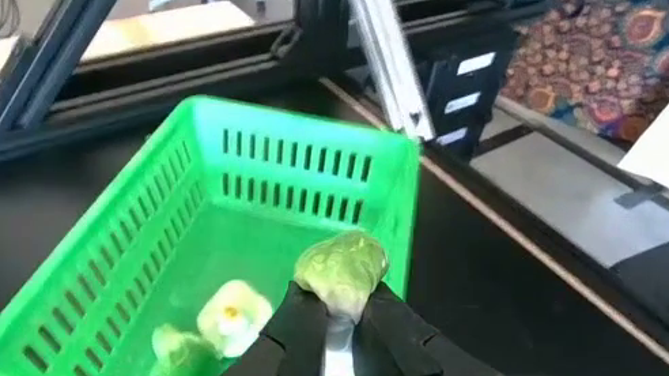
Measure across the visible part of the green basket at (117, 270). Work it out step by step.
Real span ≈ 15.5 cm
Edges: (15, 297), (418, 152)
Span in the image = √((418 - 15)² + (297 - 152)²) = 428 px
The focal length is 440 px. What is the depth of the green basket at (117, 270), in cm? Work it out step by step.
Distance = focal length × real span / span in the image = 440 × 15.5 / 428 = 15.9 cm
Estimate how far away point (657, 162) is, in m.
1.506
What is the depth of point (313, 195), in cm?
21.9
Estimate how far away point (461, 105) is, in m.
0.445
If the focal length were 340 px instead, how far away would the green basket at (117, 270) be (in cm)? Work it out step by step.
Distance = focal length × real span / span in the image = 340 × 15.5 / 428 = 12.3 cm
